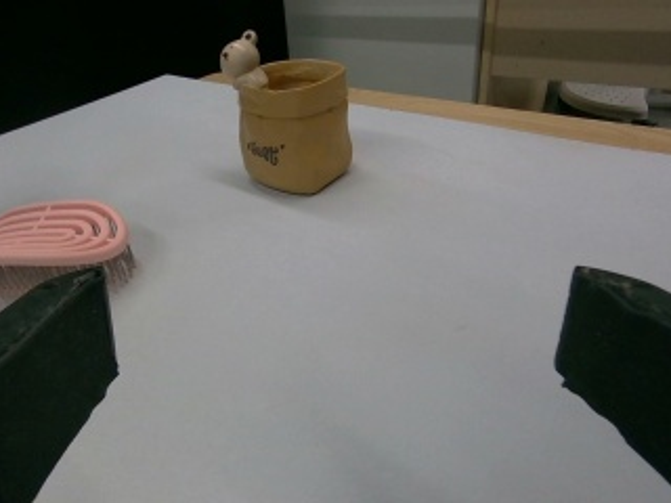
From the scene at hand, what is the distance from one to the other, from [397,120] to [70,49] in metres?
1.13

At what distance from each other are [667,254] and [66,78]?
136.2 centimetres

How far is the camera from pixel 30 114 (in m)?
1.11

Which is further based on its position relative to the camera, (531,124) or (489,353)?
(531,124)

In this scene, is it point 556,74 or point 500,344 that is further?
point 556,74

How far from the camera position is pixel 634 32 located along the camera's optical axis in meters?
1.19

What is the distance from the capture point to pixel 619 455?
0.16 meters

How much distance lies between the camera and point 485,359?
0.655ft

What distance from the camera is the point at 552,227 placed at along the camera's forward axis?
0.27 meters

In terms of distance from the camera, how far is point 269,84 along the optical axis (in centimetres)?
33.9

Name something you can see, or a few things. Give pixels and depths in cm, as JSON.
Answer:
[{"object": "brush", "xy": [28, 239], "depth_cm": 24.8}]

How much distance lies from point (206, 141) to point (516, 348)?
13.51 inches

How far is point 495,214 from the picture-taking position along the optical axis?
0.947ft

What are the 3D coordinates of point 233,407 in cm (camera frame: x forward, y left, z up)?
(18.8, 4.3, -6.6)

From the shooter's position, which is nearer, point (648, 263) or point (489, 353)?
point (489, 353)

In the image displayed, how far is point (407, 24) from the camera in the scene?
56.57 inches

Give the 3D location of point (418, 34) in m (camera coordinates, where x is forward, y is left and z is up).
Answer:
(1.435, -0.252, 0.672)

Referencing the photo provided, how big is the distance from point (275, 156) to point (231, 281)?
101mm
